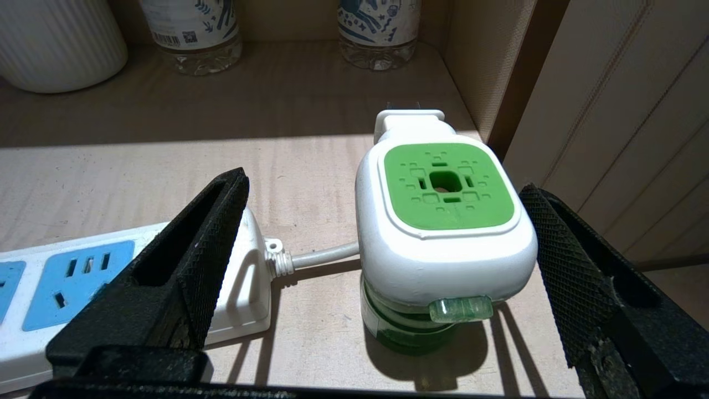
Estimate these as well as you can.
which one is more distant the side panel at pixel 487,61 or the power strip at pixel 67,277 The side panel.
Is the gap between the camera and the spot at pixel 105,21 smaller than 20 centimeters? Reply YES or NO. NO.
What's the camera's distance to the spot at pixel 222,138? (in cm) 24.4 centimeters.
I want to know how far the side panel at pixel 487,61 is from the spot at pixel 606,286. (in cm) 19.9 centimeters.
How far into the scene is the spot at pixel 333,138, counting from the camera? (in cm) 24.4 centimeters.
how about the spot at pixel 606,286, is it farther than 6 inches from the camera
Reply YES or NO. NO.
